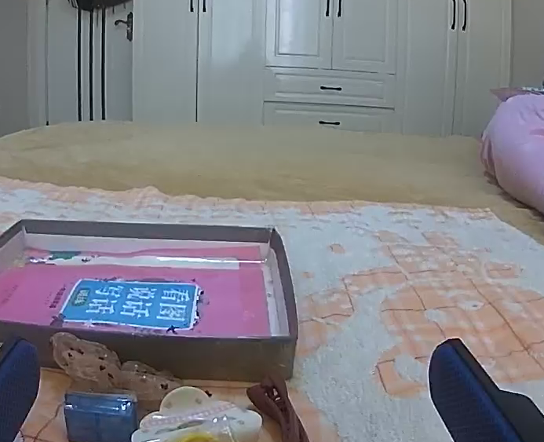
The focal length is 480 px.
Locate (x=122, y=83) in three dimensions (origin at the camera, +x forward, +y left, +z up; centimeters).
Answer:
(321.5, 105.0, 97.7)

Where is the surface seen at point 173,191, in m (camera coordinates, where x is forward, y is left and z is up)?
(0.820, 0.169, 0.050)

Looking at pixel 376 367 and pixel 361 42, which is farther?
pixel 361 42

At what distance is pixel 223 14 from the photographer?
265.1 centimetres

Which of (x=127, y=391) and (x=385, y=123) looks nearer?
(x=127, y=391)

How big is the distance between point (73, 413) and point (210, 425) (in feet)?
0.264

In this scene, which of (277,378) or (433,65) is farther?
(433,65)

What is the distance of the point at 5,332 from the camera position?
1.020ft

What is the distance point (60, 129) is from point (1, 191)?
892 millimetres

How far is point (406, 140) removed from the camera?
5.415ft

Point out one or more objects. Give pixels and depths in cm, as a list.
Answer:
- leopard clip [102, 362]: 27.6 cm
- blue box [100, 417]: 25.0 cm

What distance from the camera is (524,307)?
447 millimetres

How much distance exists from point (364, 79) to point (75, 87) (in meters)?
2.060

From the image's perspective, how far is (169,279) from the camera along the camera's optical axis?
1.582ft

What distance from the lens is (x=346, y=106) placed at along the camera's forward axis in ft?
9.230

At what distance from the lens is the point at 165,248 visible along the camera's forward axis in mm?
537

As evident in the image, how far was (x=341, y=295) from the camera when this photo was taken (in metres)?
0.468

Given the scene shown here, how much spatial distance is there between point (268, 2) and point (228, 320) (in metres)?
2.605
